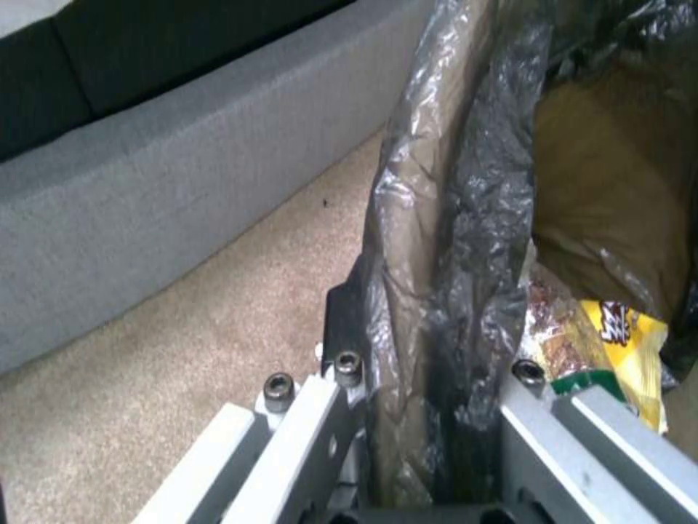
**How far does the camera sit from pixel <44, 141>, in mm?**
The camera is 302 mm from pixel <44, 141>.

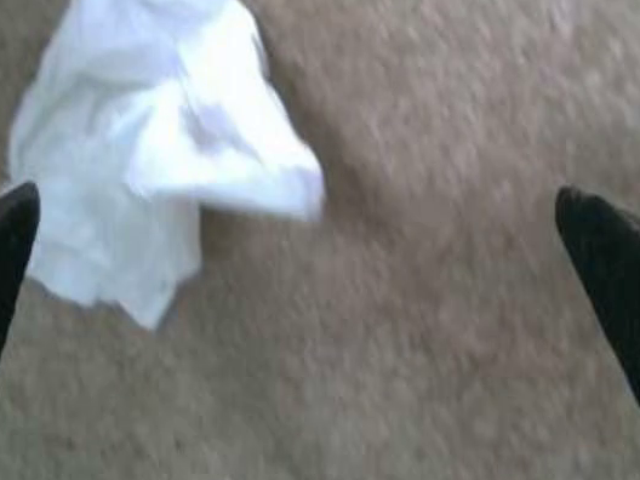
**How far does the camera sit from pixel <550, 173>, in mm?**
The camera is 168 mm from pixel <550, 173>.

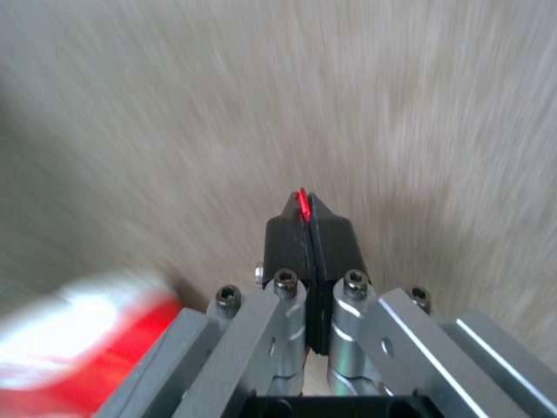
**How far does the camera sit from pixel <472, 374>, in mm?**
The camera is 60 mm from pixel <472, 374>.

